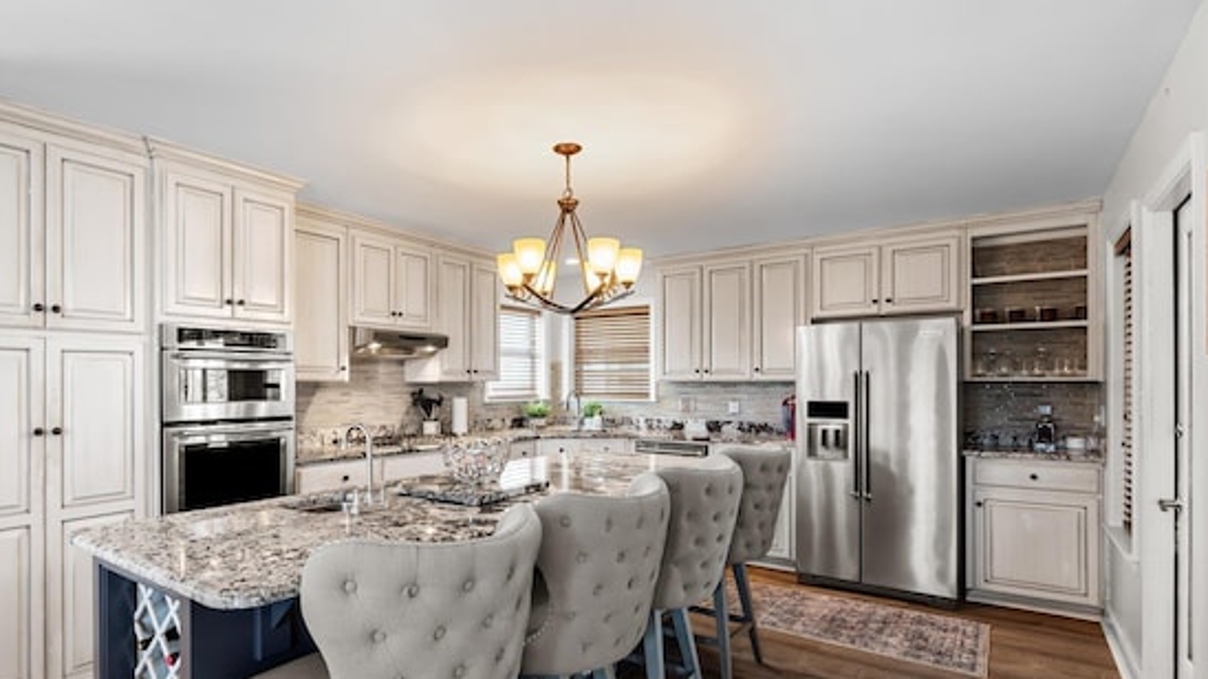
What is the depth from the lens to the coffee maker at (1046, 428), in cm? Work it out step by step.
Edges: (1049, 404), (1043, 452)
True size across the view: about 30.6 cm
Size in pixels = sqrt((1049 - 1043)^2 + (452 - 404)^2) = 48 px
Focal length: about 710 px
Distance = focal length * true size / size in pixels = 710 * 30.6 / 48 = 452.6 cm
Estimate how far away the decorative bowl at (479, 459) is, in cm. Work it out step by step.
Edges: (441, 461), (507, 461)
True size across the view: about 24.3 cm
Size in pixels = 507 - 441 = 66 px
Distance = focal length * true size / size in pixels = 710 * 24.3 / 66 = 261.4 cm
